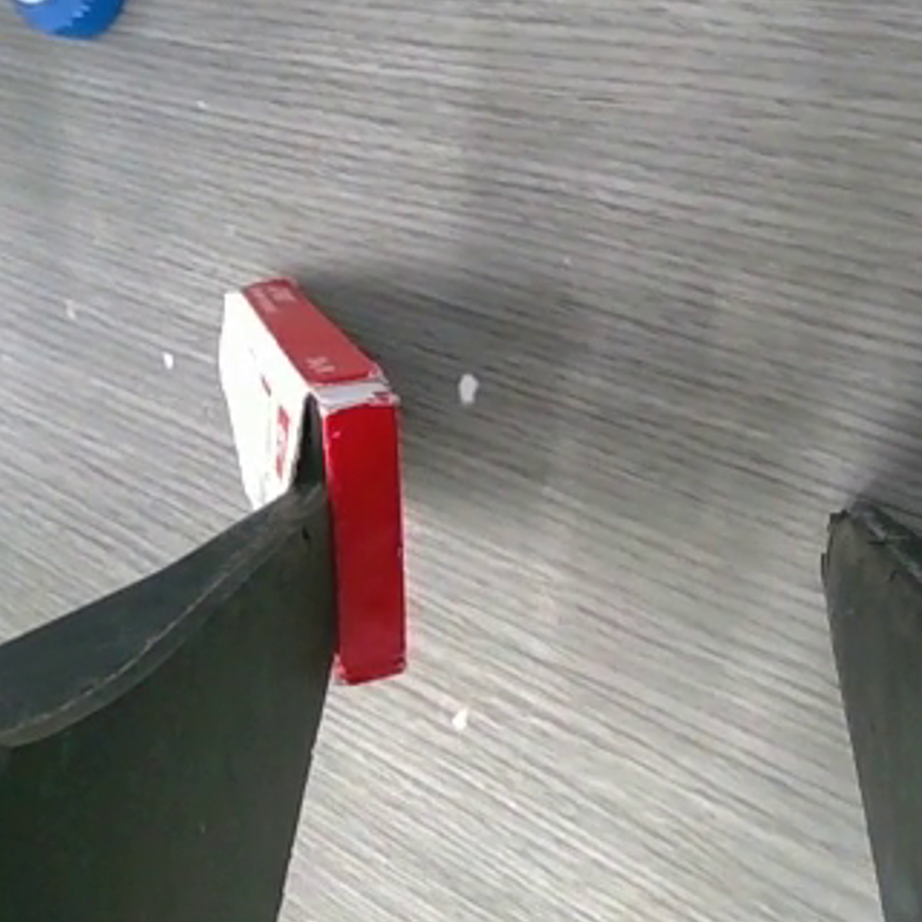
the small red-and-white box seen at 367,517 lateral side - Left
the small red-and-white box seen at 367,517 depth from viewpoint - 14.4 cm
